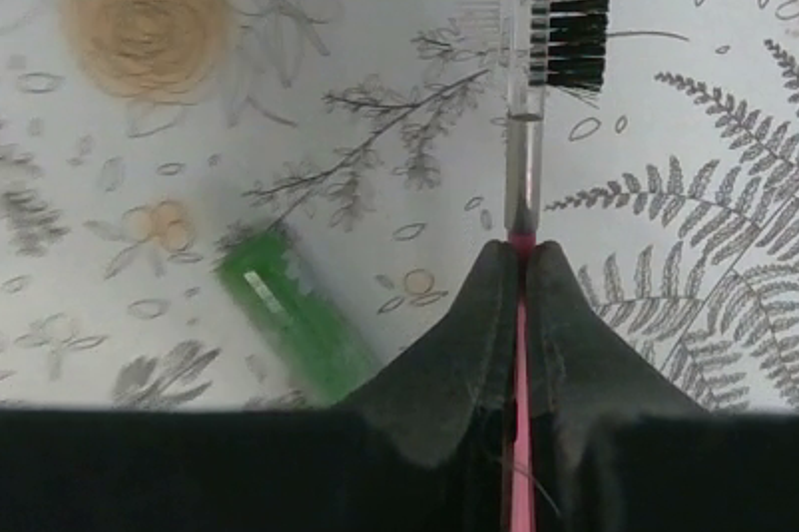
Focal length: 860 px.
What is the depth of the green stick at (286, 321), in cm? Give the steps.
Real size: about 1.6 cm
Endpoints: (267, 335), (321, 297)
Size in pixels = sqrt((321 - 267)^2 + (335 - 297)^2) = 66 px
Depth = focal length * real size / size in pixels = 860 * 1.6 / 66 = 20.8 cm
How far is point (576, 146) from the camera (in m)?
0.219
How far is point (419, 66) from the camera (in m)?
0.212
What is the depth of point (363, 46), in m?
0.210
